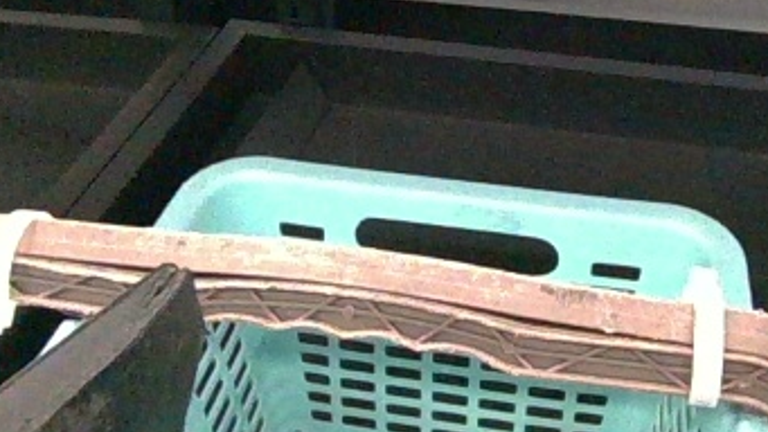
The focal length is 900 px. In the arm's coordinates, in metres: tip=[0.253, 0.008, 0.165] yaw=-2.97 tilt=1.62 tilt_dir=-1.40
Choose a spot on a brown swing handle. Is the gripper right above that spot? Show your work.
Brown swing handle: at (390, 307)
Going straight down, the gripper lands: below the image
Gap right in the image ≈ -0.030 m
Gap up in the image ≈ 0.119 m
Image right, in the arm's axes = (cos(yaw), sin(yaw)) = (cos(-2.97), sin(-2.97)) = (-0.985, -0.171)
Image up, in the arm's axes = (-sin(yaw), cos(yaw)) = (0.171, -0.985)
Move = gap right * image right + gap up * image up = -0.030 * (-0.985, -0.171) + 0.119 * (0.171, -0.985) = (0.050, -0.112) m
Goal = tip + move = (0.253, 0.008) + (0.050, -0.112) = (0.303, -0.104) m
Length of the move = sqrt(0.050^2 + (-0.112)^2) = 0.123 m
Lined up (within 0.02 m)? 0.123 >= 0.02, so no
